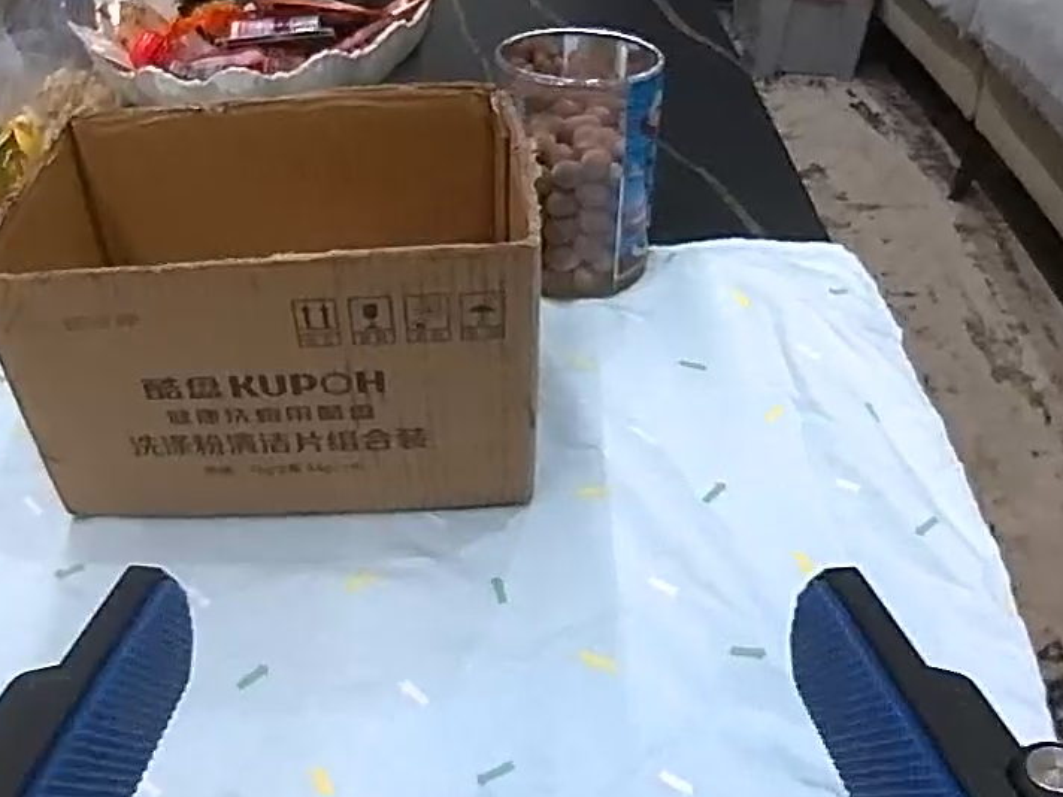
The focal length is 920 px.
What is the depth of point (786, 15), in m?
1.694
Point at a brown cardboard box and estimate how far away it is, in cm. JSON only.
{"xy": [241, 308], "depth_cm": 34.6}
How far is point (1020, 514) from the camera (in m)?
0.902
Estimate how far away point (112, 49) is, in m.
0.645
